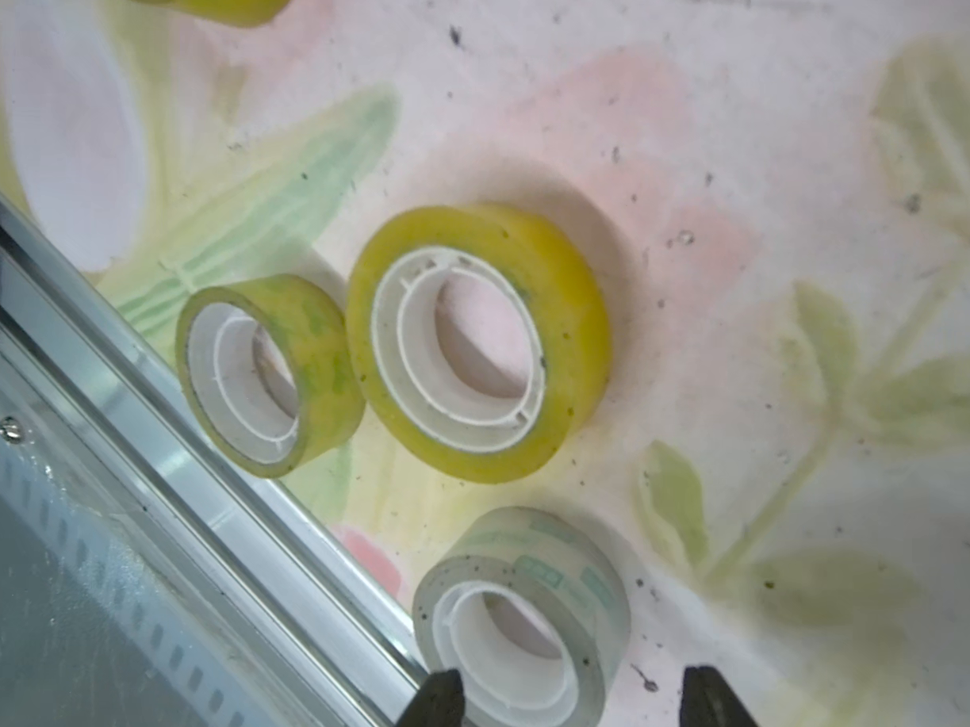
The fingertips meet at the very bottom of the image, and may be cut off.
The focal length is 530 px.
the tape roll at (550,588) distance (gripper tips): 1.9 cm
